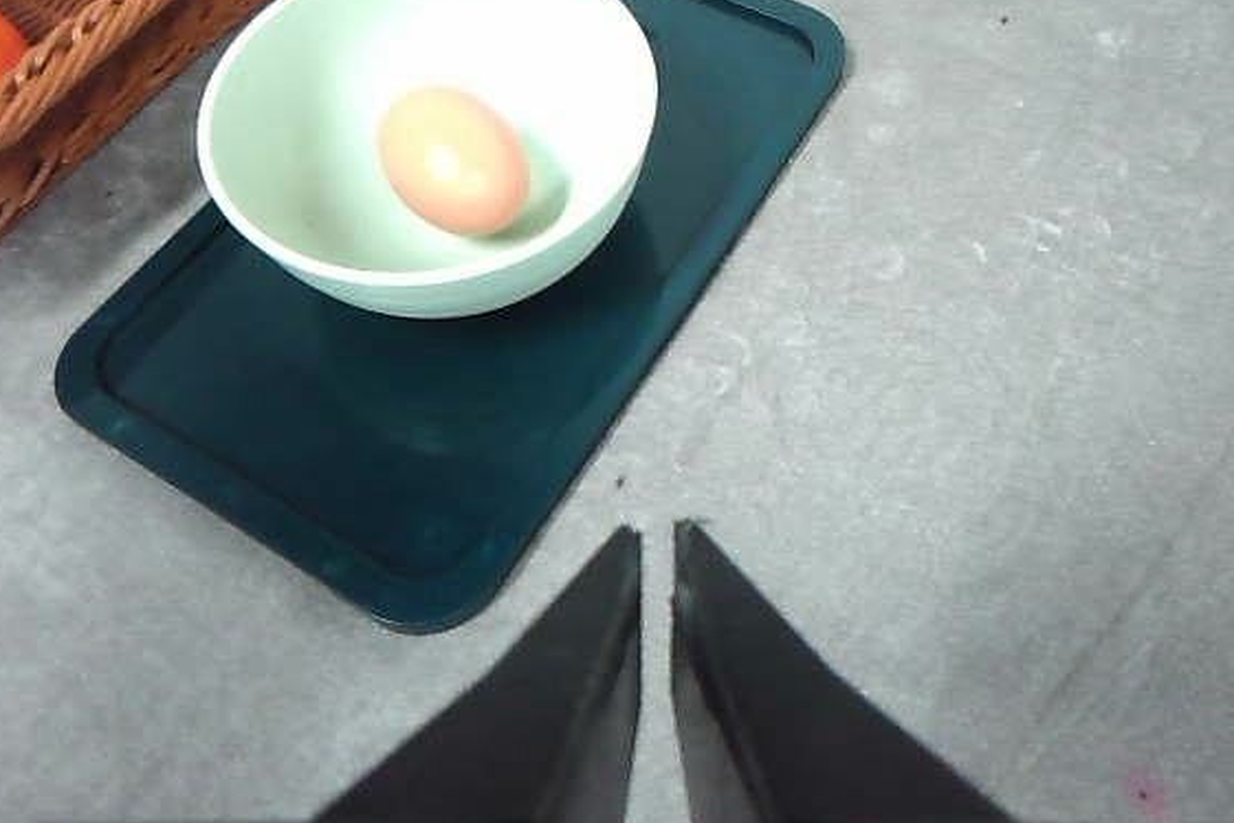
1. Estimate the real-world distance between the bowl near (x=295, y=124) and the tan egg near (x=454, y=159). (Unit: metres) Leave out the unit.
0.055
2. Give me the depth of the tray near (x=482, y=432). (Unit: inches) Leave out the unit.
11.9
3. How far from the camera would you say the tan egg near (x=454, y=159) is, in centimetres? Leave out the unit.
30.7
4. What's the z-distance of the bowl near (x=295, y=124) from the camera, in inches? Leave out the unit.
12.5
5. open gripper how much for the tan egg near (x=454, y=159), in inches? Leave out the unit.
2.1
